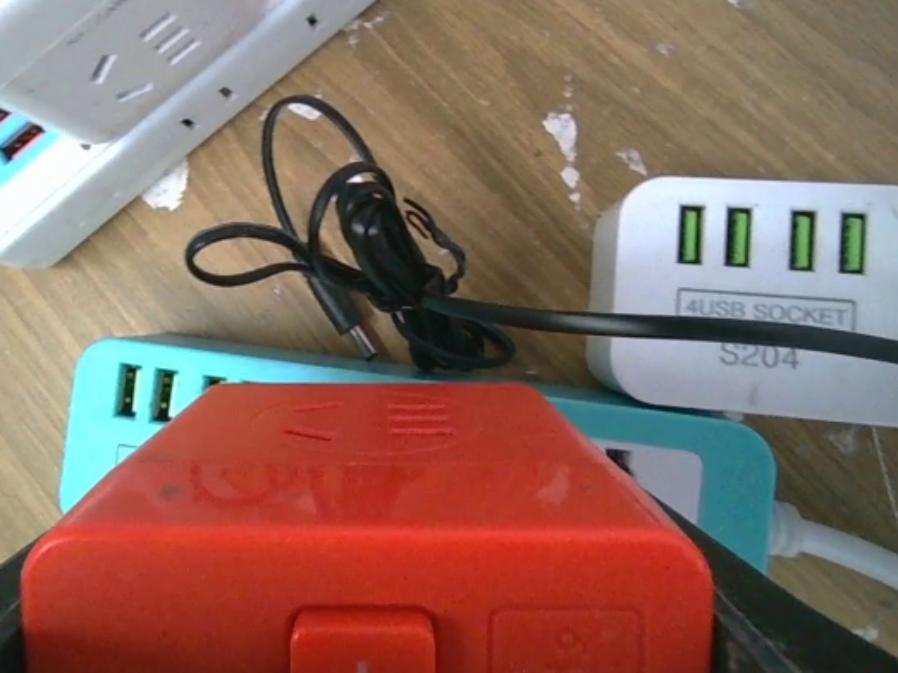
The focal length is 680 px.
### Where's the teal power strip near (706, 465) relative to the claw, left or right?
right

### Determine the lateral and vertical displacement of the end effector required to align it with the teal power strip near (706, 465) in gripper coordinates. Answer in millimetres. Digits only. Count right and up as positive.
[71, -23]

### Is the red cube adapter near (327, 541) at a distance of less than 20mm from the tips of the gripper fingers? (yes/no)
No.

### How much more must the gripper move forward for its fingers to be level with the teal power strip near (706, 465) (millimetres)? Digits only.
37

